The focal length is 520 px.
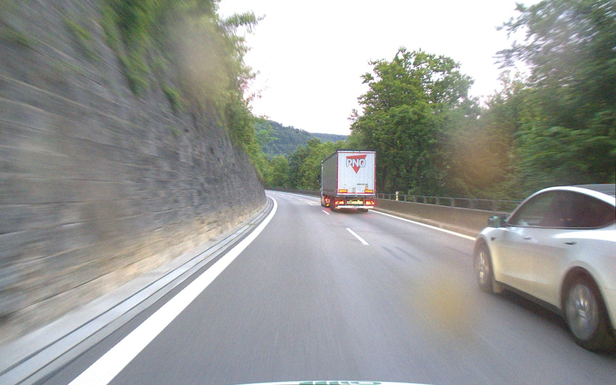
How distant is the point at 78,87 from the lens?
25.5ft

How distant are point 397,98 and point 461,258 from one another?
4859 centimetres

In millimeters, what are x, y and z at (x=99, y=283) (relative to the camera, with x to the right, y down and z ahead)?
(-2847, 1190, 6908)

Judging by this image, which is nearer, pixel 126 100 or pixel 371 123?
pixel 126 100

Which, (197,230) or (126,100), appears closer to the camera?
(126,100)

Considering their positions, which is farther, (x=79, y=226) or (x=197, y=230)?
(x=197, y=230)

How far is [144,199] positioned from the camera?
31.7 ft

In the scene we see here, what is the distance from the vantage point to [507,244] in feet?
24.0

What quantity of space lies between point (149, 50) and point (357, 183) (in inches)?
841

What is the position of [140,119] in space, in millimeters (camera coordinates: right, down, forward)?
(-3530, -1359, 10590)

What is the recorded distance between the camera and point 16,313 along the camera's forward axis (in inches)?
200

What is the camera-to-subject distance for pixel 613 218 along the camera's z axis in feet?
17.1

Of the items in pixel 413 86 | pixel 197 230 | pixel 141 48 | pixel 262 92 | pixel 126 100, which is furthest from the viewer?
pixel 413 86

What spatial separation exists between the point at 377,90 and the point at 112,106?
2008 inches

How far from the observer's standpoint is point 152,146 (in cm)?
1103

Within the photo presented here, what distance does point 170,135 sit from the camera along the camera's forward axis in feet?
42.6

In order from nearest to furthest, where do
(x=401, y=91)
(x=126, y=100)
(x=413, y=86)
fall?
1. (x=126, y=100)
2. (x=401, y=91)
3. (x=413, y=86)

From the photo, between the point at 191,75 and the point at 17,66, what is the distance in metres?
13.3

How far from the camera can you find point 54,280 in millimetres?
5764

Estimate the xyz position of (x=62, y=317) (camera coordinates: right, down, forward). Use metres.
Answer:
(-2.77, 1.35, 5.74)

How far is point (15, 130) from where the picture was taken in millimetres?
5762

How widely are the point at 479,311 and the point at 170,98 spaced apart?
33.0 feet

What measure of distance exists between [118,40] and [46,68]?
340 cm
